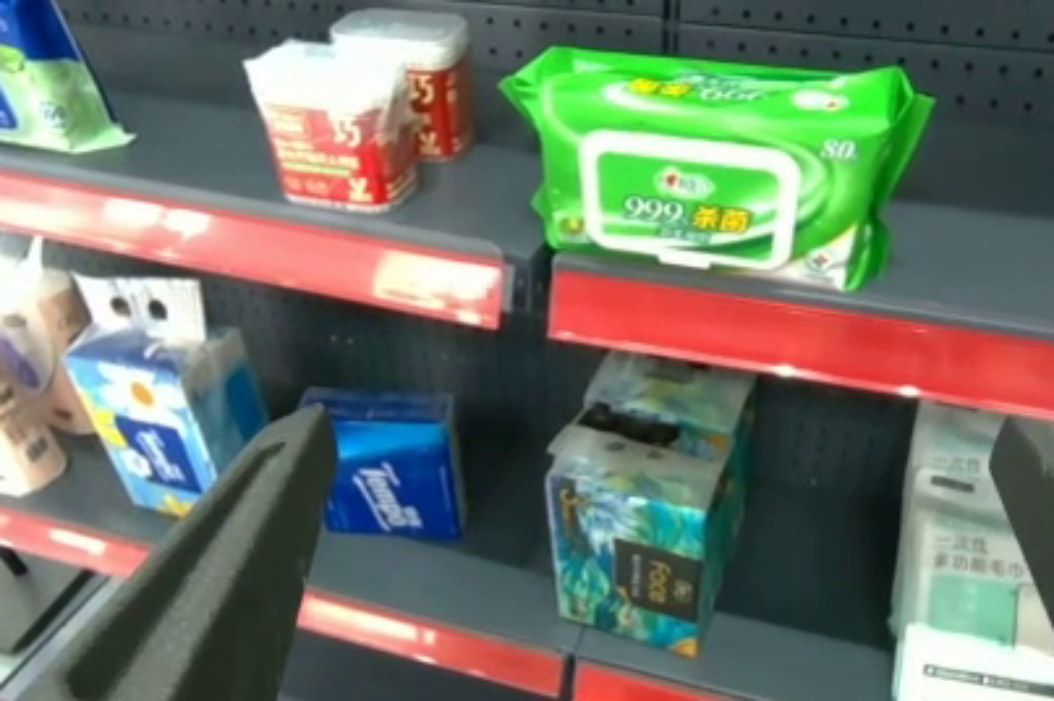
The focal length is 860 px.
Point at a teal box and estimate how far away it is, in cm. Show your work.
Pixel: (168, 391)
Edges: (103, 438), (249, 368)
Size in the image = √((249 - 103)² + (438 - 368)²) = 162 px
True size ≈ 14.5 cm
Distance = focal length · true size / size in the image = 860 · 14.5 / 162 = 77.0 cm
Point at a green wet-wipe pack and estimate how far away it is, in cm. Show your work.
Pixel: (720, 163)
Edges: (545, 158), (895, 180)
Size in the image = √((895 - 545)² + (180 - 158)²) = 351 px
True size ≈ 17.9 cm
Distance = focal length · true size / size in the image = 860 · 17.9 / 351 = 43.9 cm
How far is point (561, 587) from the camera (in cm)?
74.1
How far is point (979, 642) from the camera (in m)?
0.69
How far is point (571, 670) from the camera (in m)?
0.74
